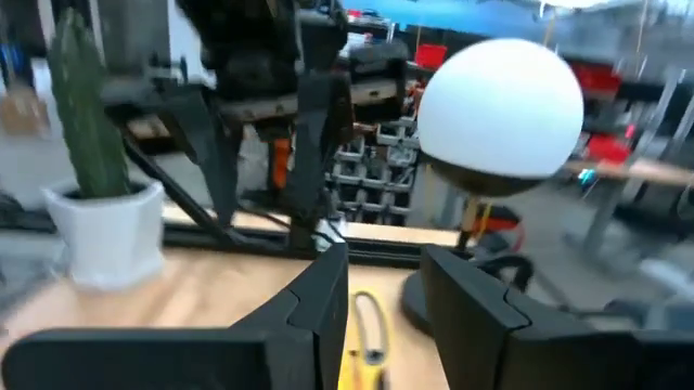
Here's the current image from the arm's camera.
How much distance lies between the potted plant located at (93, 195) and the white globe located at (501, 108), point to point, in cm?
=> It comes to 54.7 cm.
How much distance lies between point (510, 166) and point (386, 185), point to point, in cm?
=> It comes to 187.3 cm.
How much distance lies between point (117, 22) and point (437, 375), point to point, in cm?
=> It comes to 576.6 cm.
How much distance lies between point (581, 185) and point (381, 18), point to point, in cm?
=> It comes to 317.6 cm.
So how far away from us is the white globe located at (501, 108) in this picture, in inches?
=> Close to 15.4 in.
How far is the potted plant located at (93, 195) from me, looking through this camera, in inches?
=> It's 19.1 in away.
